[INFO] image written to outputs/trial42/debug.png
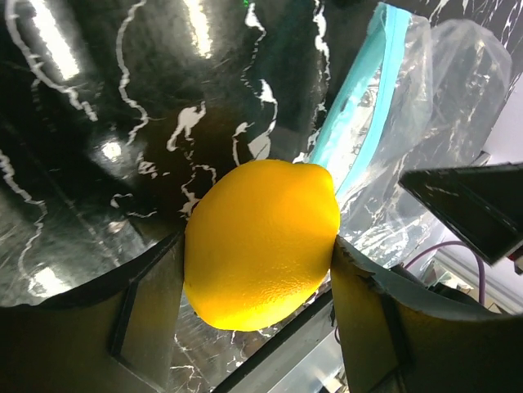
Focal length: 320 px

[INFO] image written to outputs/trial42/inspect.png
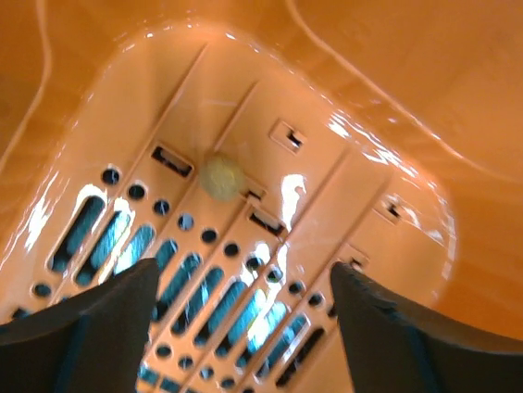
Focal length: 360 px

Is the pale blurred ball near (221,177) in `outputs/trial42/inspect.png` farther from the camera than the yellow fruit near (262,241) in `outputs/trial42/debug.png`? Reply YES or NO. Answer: YES
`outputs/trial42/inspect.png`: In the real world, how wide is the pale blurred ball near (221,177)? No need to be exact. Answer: About 3 cm
